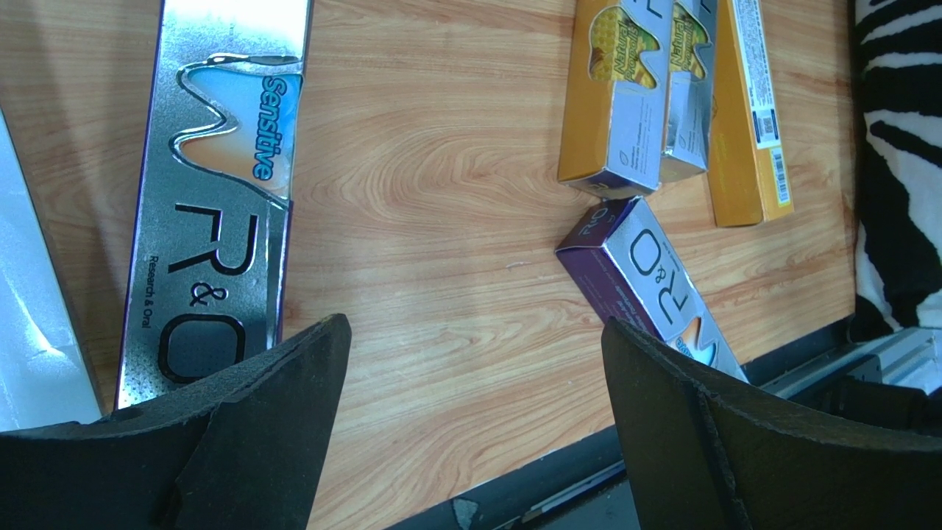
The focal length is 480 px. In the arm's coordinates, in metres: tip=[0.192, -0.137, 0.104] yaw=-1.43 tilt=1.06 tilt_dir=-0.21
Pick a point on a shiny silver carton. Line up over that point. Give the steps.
Shiny silver carton: at (214, 201)
Where the gripper would land: (370, 321)
Offset right in the picture ≈ -0.072 m
Offset up in the picture ≈ 0.042 m
Picture right, in the arm's axes = (cos(yaw), sin(yaw)) = (cos(-1.43), sin(-1.43)) = (0.140, -0.990)
Picture up, in the arm's axes = (-sin(yaw), cos(yaw)) = (0.990, 0.140)
Move = offset right × picture right + offset up × picture up = -0.072 × (0.140, -0.990) + 0.042 × (0.990, 0.140) = (0.032, 0.077) m
Goal = tip + move = (0.192, -0.137) + (0.032, 0.077) = (0.224, -0.060) m
Distance to move = √(0.032² + 0.077²) = 0.083 m
Lined up before moving (within 0.02 m)? 0.083 ≥ 0.02, so no
